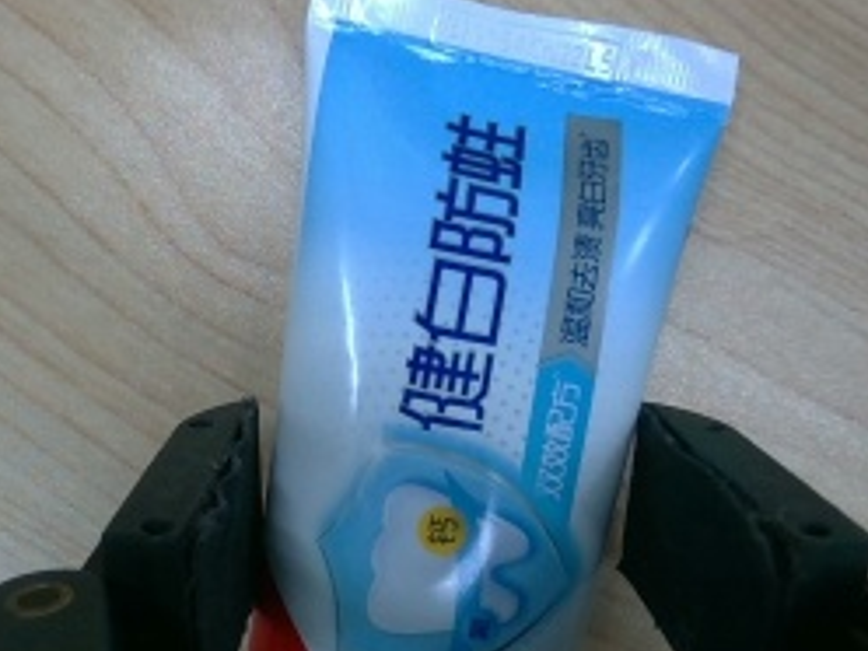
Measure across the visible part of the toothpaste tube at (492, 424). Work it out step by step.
Real size: about 3.9 cm
Opposite edges: (280, 402), (629, 439)
Apparent size = sqrt((629 - 280)^2 + (439 - 402)^2) = 351 px
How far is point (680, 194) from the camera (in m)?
0.101
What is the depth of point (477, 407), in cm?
9.0
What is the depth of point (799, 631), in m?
0.067
